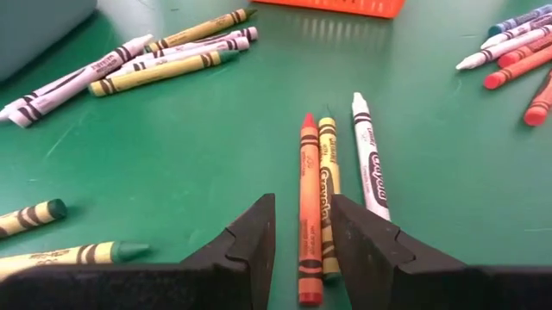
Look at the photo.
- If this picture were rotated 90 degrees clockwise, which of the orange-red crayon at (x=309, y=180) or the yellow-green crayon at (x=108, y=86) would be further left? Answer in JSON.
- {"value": "the orange-red crayon"}
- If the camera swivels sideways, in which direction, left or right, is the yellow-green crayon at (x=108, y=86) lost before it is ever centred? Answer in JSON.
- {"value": "right"}
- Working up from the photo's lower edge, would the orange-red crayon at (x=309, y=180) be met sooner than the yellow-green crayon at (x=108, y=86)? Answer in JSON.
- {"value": "yes"}
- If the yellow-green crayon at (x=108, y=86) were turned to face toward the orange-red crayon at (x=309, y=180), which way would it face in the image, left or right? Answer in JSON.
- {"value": "right"}
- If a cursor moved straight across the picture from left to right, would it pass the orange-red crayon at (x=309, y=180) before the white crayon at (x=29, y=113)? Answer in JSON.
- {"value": "no"}
